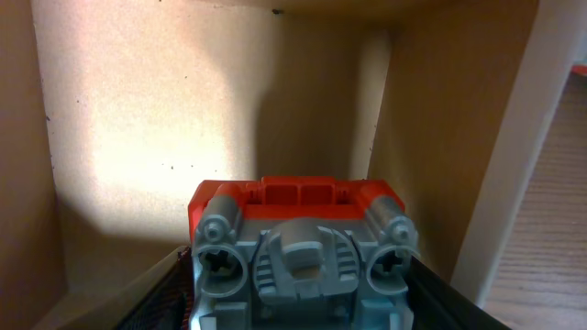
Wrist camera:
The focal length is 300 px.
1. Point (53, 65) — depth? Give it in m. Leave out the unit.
0.153
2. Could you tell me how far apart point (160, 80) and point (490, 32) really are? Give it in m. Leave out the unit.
0.145
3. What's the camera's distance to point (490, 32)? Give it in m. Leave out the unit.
0.082
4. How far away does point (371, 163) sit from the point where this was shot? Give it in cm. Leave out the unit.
17.1
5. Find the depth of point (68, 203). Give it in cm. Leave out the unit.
17.4
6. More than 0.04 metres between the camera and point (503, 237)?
yes
